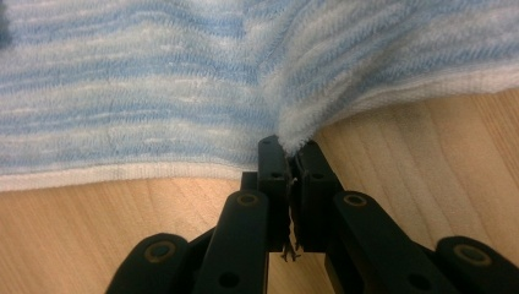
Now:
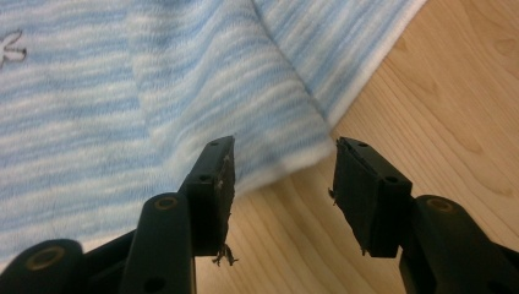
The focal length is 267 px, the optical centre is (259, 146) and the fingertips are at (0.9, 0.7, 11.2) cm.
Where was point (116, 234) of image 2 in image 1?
[193, 163]
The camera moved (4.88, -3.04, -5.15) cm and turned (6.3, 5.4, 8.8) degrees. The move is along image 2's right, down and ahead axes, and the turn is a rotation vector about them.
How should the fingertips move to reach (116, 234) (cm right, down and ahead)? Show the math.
Same point in image 1: (193, 163)
Lens distortion: small
Corrected for the turn = (193, 163) rotated by (-6.3, -5.4, -8.8) degrees = (170, 206)
Parallax in x = 170 - 116 = 54 px
Pixels from centre = 170 - 259 = -89 px
Depth = (focal length × move right - pixels from centre × move ahead) / parallax = (267 × 4.88 - (-89) × (-5.15)) / 54 = (1302.96 - 458.35) / 54 = 844.61 / 54 = 15.6 cm
Right of the camera = (x - centre x) × depth / focal length = (116 - 259) × 15.6 / 267 = -8.4 cm
Down from the camera = (y - centre y) × depth / focal length = (234 - 146) × 15.6 / 267 = 5.1 cm
From the fingertips = (right, down, depth) - fingertips = (-8.4, 5.1, 15.6) - (0.9, 0.7, 11.2) = (-9.3, 4.4, 4.4) cm
If I closed now, would that point be between the fingertips? no
